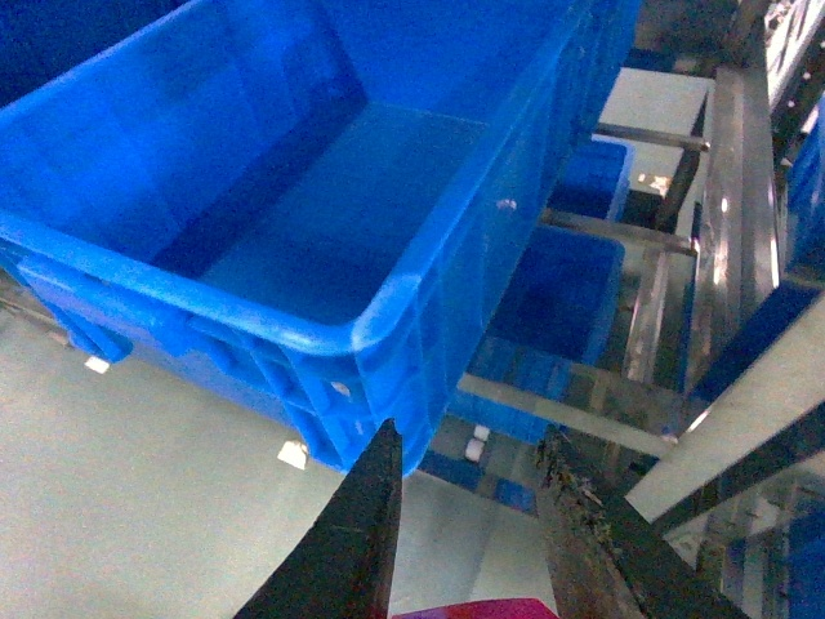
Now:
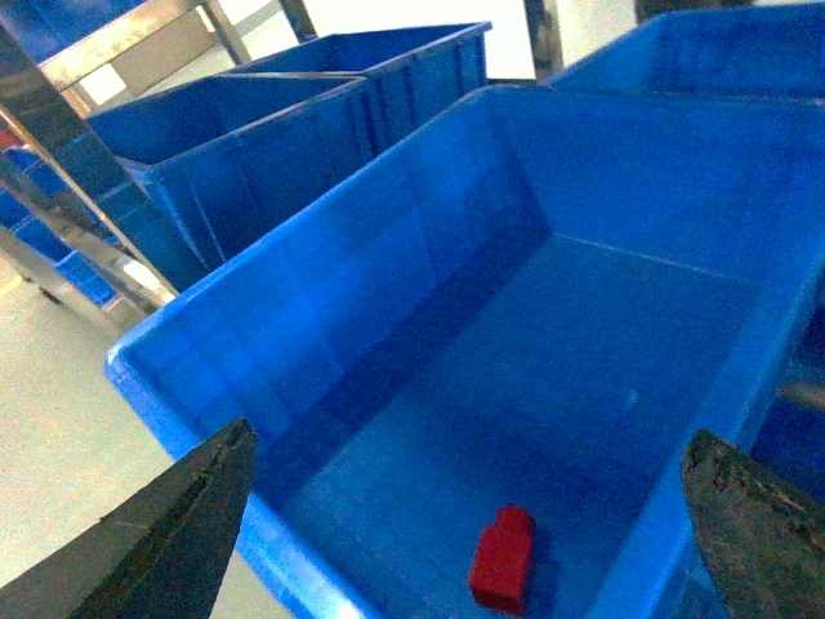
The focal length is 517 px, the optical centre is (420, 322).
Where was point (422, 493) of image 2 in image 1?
hidden
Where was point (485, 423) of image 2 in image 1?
[319, 254]
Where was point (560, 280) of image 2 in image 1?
[377, 139]
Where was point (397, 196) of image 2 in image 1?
[215, 46]
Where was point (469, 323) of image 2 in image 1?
[298, 178]
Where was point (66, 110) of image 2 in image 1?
out of view
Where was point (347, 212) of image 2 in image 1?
[164, 54]
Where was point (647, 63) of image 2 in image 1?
out of view
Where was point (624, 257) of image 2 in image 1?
[430, 118]
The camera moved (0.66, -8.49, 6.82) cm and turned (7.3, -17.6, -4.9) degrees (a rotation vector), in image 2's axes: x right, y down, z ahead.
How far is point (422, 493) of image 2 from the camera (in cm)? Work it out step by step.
Same point in image 1: hidden, so can't triangulate
Depth: about 38.5 cm
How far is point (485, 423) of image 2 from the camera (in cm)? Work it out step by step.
Same point in image 1: (319, 254)
Lens distortion: small
With the camera's turn undone = (319, 254) rotated by (-7.3, 17.6, 4.9) degrees = (483, 320)
Parallax in y = 320 - 423 = -103 px
Pixels from centre = 320 - 322 = -2 px
Depth = (focal length * move down - pixels from centre * move ahead) / parallax = (517 * (-8.49) - (-2) * 6.82) / (-103) = (-4389.33 - (-13.64)) / (-103) = -4375.69 / (-103) = 42.5 cm
